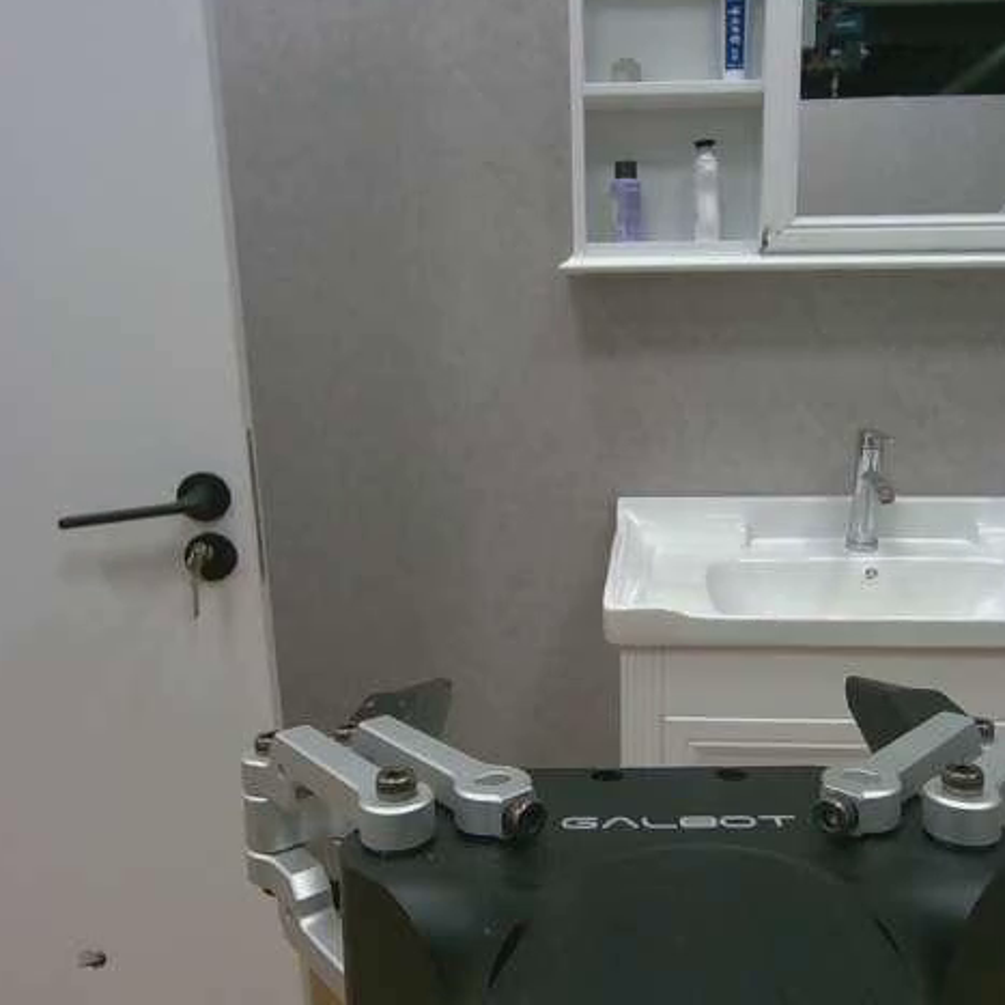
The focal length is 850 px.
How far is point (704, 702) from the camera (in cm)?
101.8
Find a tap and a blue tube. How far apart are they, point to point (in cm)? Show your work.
Tap: at (872, 489), depth ~ 133.3 cm
Blue tube: at (734, 63), depth ~ 124.3 cm
Difference in the image plane ~ 66.8 cm
Depth difference = 133.3 - 124.3 = 9.0 cm
Total distance = sqrt(difference in the image plane**2 + depth difference**2) = sqrt(66.8**2 + 9.0**2) = 67.4 cm
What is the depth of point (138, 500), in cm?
88.0
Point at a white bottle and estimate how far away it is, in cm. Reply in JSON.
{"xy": [704, 164], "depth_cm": 126.1}
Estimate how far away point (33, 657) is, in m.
0.90
